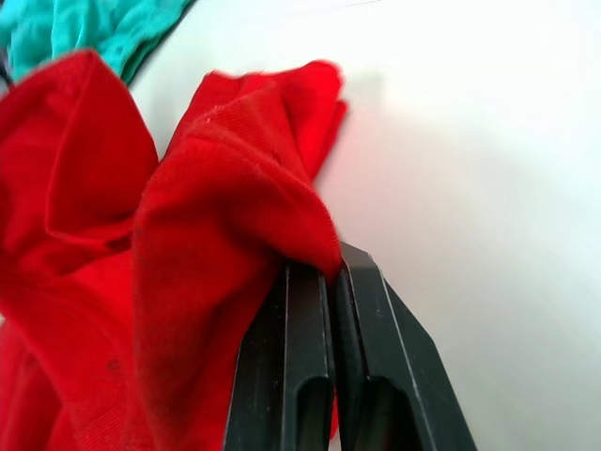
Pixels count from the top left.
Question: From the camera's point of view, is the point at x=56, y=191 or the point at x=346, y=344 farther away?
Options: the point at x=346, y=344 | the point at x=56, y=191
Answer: the point at x=56, y=191

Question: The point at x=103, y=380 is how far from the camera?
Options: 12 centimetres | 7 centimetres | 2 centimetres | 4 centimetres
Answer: 12 centimetres

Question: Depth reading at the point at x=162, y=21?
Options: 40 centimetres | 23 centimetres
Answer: 40 centimetres

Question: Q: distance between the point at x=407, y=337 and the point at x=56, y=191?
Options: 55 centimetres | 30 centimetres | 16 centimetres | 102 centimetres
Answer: 16 centimetres

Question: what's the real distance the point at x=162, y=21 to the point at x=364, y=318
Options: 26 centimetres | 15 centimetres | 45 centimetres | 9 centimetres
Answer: 45 centimetres

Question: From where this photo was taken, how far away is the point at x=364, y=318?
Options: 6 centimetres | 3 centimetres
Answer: 6 centimetres

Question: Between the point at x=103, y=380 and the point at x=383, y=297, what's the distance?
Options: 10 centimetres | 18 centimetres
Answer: 10 centimetres

